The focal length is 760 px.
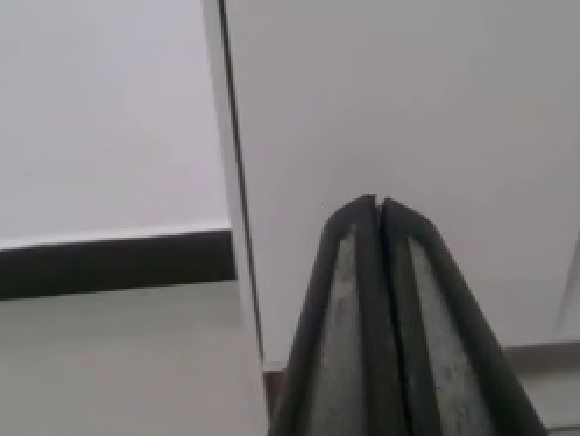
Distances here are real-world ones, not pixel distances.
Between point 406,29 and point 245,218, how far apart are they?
0.459 ft

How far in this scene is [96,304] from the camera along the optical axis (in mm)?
713

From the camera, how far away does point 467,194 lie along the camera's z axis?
44.1 cm

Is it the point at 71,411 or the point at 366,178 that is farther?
the point at 71,411

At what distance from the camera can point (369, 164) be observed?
0.423 meters

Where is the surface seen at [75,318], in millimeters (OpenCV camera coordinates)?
(-198, 93, 702)

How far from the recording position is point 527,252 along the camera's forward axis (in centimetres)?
47.2

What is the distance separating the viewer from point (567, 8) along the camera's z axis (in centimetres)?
37.8

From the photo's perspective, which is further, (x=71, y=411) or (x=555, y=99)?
(x=71, y=411)

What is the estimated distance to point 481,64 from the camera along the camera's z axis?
39.2cm

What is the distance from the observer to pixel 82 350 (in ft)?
2.212

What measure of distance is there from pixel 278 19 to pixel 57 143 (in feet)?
1.103

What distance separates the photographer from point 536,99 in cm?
40.6

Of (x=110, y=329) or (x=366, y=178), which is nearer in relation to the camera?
(x=366, y=178)

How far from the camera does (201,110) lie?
639 mm

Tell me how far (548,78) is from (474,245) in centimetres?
11.5

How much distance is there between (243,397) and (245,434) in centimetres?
3.6

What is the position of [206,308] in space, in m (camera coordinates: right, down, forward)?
(-0.078, 0.084, 0.702)

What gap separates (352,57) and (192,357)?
14.25 inches

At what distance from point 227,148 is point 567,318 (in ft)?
0.954

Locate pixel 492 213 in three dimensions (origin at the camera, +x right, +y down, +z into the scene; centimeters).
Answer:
(12.1, -0.3, 45.1)
